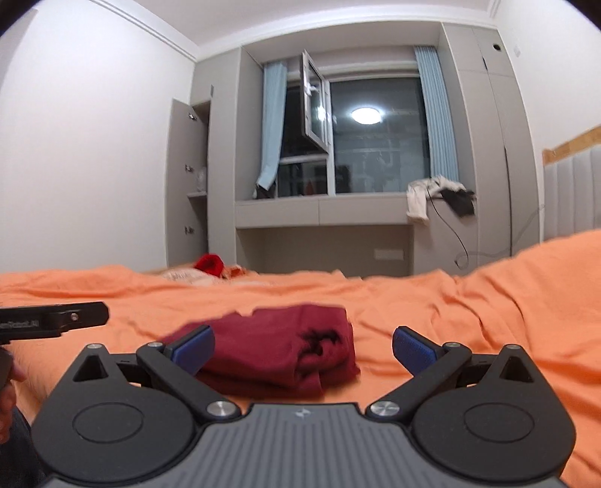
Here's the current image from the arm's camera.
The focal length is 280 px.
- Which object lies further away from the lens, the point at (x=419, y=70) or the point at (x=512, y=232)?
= point at (x=419, y=70)
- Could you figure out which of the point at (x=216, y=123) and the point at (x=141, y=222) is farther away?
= point at (x=216, y=123)
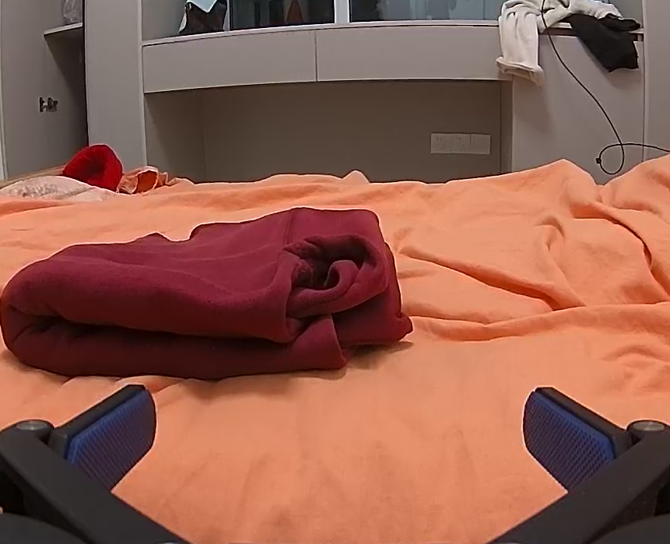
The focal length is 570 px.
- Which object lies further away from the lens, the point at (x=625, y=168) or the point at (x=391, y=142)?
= point at (x=391, y=142)
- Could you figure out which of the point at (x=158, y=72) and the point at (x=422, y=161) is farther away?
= point at (x=422, y=161)
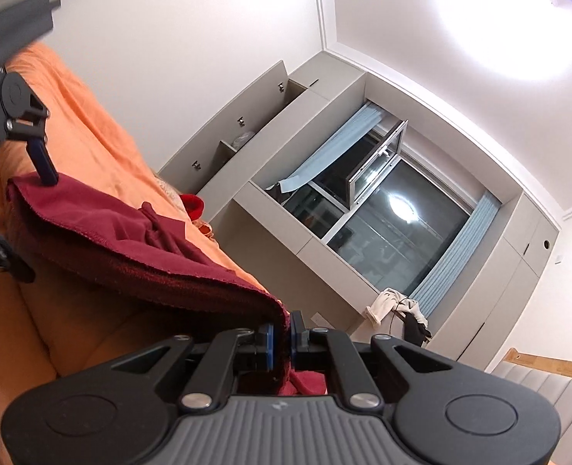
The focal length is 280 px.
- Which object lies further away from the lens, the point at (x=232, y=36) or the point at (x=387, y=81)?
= point at (x=387, y=81)
